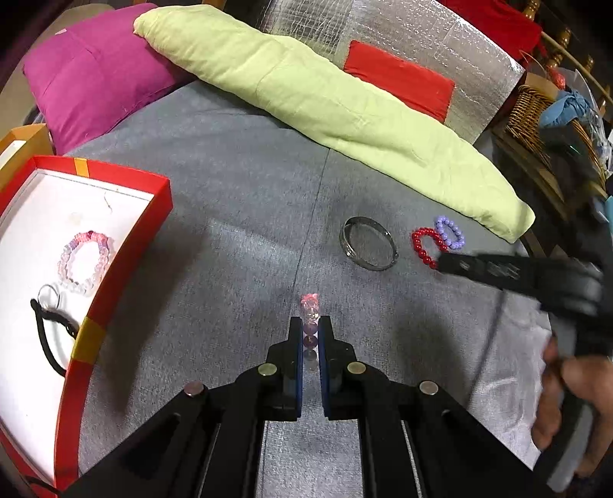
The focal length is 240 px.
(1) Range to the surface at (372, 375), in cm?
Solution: 7.3
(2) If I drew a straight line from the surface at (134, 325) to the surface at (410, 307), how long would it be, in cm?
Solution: 21.6
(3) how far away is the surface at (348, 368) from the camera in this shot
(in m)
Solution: 0.077
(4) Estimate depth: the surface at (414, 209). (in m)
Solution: 0.298
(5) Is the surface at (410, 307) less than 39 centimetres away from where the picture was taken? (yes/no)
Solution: Yes.
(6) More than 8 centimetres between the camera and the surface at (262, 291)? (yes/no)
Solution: Yes.
